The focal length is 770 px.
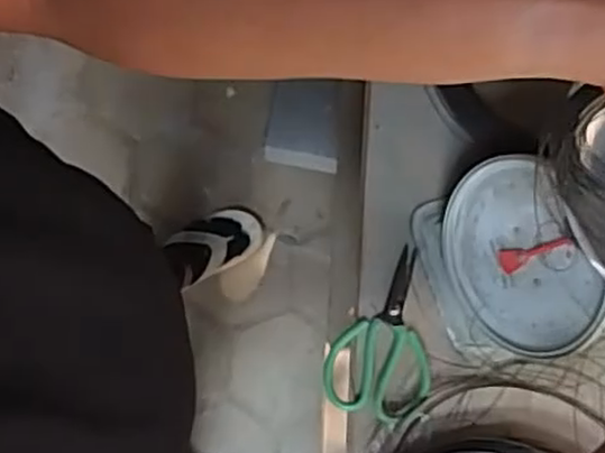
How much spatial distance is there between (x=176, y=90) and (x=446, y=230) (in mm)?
934

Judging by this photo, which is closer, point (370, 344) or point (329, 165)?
point (370, 344)

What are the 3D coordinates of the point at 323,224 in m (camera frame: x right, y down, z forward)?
(0.042, -0.003, 1.511)

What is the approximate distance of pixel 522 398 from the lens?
79.2 centimetres

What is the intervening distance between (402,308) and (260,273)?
71.9 cm

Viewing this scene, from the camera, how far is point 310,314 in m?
1.476

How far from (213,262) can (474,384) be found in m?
0.778

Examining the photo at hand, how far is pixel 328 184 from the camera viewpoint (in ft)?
4.972

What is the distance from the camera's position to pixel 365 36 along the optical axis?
324 mm

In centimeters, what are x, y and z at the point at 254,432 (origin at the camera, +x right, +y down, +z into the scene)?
(-9.1, 38.7, 144.7)

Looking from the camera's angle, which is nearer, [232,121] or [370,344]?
[370,344]

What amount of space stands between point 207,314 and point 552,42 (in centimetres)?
126.9

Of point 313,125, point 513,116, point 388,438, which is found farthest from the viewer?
point 313,125

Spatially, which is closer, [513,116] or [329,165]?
[513,116]

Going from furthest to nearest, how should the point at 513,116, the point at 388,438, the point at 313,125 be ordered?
1. the point at 313,125
2. the point at 513,116
3. the point at 388,438

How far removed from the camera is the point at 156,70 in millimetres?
366

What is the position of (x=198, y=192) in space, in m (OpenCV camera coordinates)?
(-0.212, -0.070, 1.564)

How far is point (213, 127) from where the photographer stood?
62.42 inches

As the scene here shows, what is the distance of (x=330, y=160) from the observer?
4.827 feet

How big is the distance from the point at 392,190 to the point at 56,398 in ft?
1.937

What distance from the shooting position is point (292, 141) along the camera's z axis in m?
1.482

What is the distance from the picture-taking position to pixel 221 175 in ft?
5.140

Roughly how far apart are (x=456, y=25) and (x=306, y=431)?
121.3 centimetres
